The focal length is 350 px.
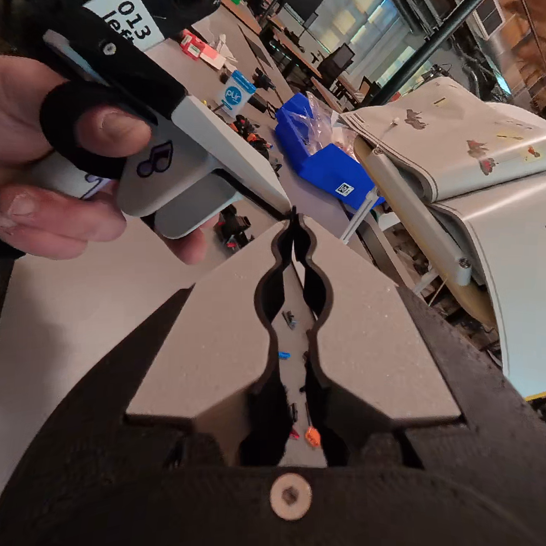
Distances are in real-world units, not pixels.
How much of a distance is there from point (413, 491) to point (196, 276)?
0.32 metres

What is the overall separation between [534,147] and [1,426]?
21.83 inches

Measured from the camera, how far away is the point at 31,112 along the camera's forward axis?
6.27 inches

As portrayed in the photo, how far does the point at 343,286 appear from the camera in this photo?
0.10m

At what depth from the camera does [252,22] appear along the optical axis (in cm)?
175.9

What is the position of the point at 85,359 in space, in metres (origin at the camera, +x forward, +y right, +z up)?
(0.236, -0.119, -0.054)

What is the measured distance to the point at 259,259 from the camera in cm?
10.6

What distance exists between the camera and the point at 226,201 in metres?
0.19

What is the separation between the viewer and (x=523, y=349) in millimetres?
336

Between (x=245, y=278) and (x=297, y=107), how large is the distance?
0.82 metres

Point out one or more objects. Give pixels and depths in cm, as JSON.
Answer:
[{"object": "open instruction booklet", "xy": [510, 199], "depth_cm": 37.4}]

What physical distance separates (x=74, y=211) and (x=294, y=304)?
28.9 cm

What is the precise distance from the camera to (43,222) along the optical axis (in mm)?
175

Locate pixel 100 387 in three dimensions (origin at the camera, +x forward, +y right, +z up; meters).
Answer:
(0.072, -0.033, -0.022)

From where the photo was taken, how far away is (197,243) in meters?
0.20
